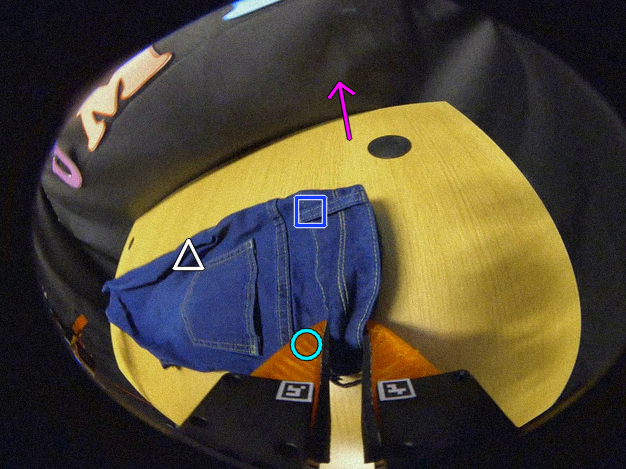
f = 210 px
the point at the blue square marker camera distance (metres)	0.18
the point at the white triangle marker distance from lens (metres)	0.24
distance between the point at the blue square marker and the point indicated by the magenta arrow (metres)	0.26
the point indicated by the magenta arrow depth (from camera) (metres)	0.25
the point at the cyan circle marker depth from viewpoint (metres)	0.10
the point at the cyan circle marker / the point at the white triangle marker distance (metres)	0.21
